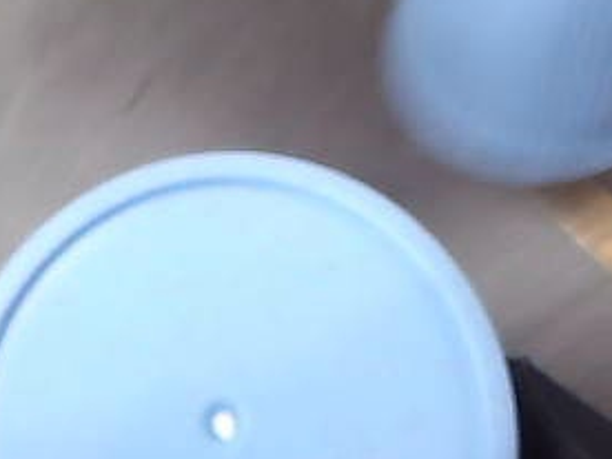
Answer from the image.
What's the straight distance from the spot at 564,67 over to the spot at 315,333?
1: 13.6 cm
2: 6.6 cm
1
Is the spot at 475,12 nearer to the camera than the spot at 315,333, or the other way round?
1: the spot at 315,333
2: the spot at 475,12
1
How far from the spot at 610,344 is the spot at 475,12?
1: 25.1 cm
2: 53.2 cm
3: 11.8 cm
3
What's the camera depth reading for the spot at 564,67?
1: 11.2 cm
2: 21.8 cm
2
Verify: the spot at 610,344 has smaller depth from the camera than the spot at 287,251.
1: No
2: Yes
1
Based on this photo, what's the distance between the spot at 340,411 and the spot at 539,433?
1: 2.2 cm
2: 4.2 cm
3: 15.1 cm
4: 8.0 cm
1
